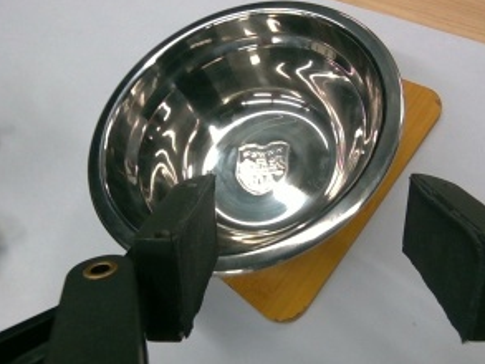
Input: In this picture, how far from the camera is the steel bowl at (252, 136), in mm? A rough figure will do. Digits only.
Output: 199
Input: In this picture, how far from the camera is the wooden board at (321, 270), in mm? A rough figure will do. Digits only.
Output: 159
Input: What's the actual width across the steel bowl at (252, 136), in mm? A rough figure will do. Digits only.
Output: 132
